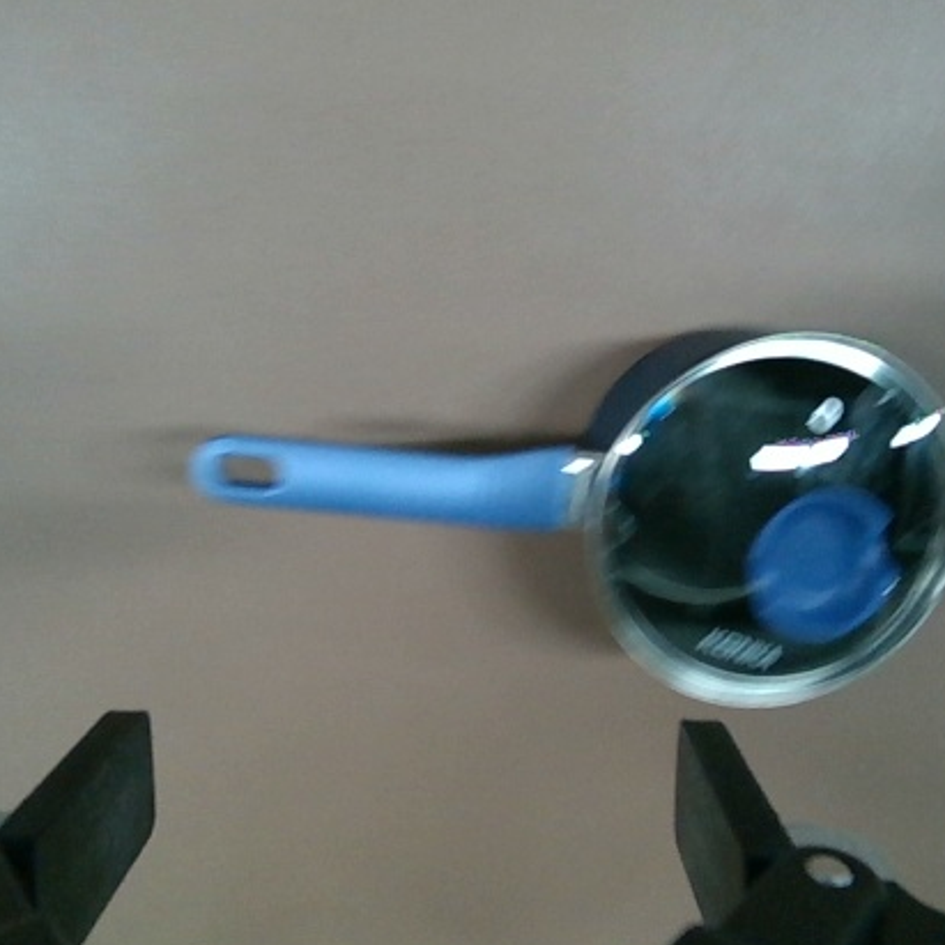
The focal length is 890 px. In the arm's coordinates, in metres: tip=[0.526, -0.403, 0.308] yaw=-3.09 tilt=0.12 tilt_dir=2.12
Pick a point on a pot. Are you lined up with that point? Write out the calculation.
Pot: at (778, 516)
Spot straight below the gripper: (418, 483)
Error right in the picture ≈ 0.145 m
Error up in the picture ≈ -0.010 m
Picture right, in the arm's axes = (cos(yaw), sin(yaw)) = (cos(-3.09), sin(-3.09)) = (-0.999, -0.052)
Picture up, in the arm's axes = (-sin(yaw), cos(yaw)) = (0.052, -0.999)
Move = error right × picture right + error up × picture up = 0.145 × (-0.999, -0.052) + (-0.010) × (0.052, -0.999) = (-0.145, 0.002) m
Goal = tip + move = (0.526, -0.403) + (-0.145, 0.002) = (0.381, -0.401) m
Distance to move = √((-0.145)² + 0.002²) = 0.145 m
Lined up (within 0.02 m)? 0.145 ≥ 0.02, so no
